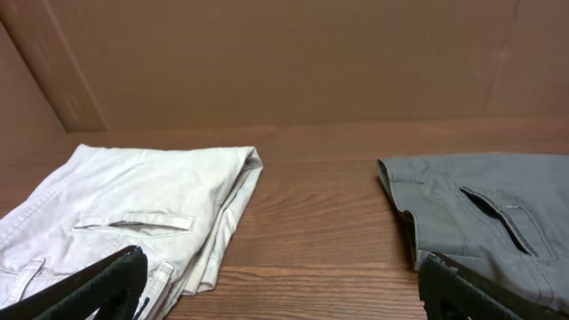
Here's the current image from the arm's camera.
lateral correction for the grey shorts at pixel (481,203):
right
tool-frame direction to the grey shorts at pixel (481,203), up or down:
down
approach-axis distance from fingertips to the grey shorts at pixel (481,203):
192 millimeters
